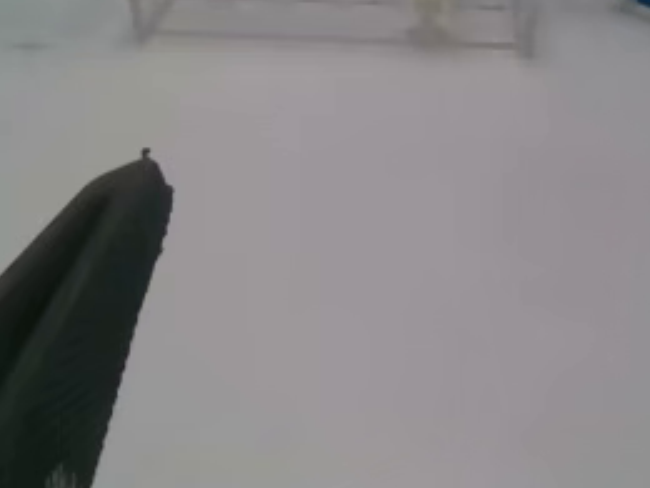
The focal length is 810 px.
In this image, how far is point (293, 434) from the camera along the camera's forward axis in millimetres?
277

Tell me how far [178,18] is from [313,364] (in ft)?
0.95

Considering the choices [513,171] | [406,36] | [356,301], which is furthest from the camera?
[406,36]

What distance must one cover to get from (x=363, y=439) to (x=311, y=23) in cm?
30.1

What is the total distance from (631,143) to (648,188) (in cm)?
3.9

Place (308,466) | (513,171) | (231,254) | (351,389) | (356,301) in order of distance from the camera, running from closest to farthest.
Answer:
1. (308,466)
2. (351,389)
3. (356,301)
4. (231,254)
5. (513,171)

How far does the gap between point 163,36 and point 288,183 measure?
0.560ft

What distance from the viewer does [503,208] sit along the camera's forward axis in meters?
0.36

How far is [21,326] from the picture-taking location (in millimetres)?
93

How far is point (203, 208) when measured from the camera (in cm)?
37.1

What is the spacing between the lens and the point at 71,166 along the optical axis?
0.40m

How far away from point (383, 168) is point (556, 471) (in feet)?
0.58

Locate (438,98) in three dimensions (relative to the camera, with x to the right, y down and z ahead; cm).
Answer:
(6.3, -7.9, 43.6)

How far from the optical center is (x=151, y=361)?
1.000 feet

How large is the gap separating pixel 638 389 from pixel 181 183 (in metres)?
0.22

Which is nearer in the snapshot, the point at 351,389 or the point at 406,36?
the point at 351,389

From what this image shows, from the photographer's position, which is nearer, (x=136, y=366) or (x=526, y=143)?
(x=136, y=366)

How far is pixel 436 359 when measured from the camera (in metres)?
0.30

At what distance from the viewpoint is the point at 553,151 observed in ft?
1.30

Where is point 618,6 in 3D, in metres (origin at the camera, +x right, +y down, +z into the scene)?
(0.195, -0.157, 0.518)

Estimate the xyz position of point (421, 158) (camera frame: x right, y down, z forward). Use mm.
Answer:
(48, -42, 394)

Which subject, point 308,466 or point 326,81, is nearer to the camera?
point 308,466

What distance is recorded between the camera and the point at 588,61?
46.4 centimetres
